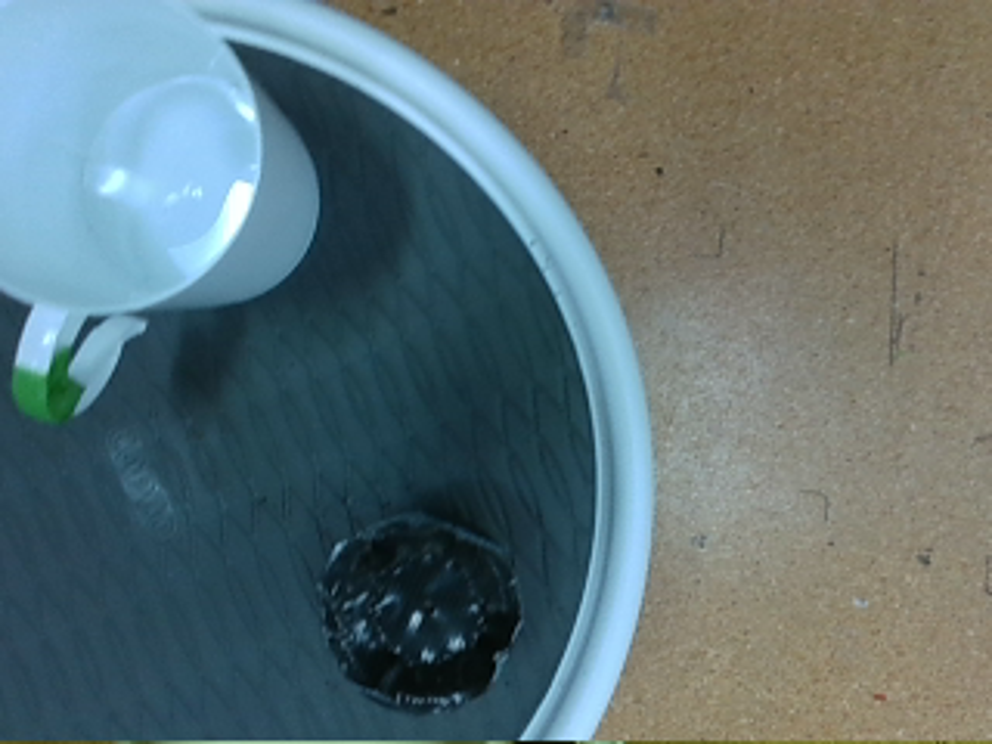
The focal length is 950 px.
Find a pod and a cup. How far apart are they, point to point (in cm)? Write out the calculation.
Pod: pixel (420, 606), depth: about 24.8 cm
Cup: pixel (172, 172), depth: about 27.6 cm
Gap in the image plane: about 14.0 cm
Depth gap = 27.6 - 24.8 = 2.8 cm
Total distance = sqrt(gap in the image plane^2 + depth gap^2) = sqrt(14.0^2 + 2.8^2) = 14.3 cm
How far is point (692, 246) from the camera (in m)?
0.46
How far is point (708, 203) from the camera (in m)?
0.46
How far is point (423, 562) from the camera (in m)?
0.25
